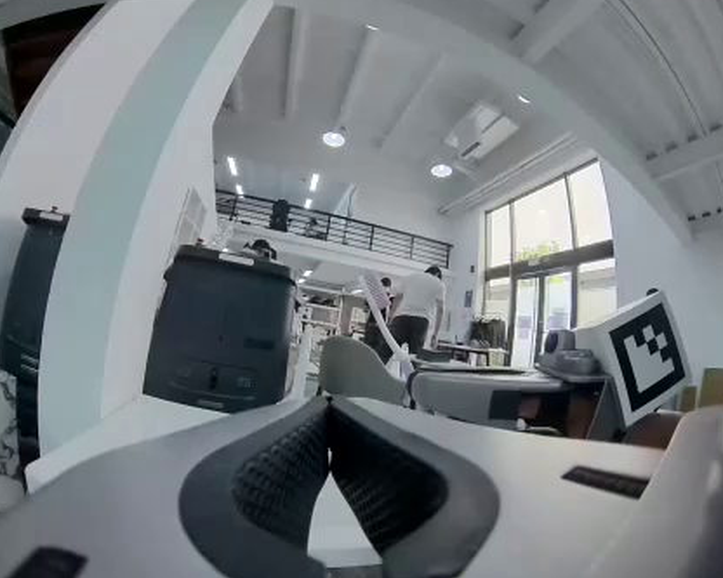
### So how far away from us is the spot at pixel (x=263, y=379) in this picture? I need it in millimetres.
Roughly 945 millimetres.

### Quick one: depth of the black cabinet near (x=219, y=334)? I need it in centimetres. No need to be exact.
Roughly 89 centimetres.

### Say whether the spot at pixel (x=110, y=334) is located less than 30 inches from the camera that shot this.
Yes.

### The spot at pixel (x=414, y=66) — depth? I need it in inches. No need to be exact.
Roughly 159 inches.

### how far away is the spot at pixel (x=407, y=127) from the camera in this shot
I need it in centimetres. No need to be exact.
Roughly 546 centimetres.

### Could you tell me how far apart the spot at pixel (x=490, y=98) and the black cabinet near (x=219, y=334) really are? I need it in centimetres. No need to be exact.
Roughly 614 centimetres.

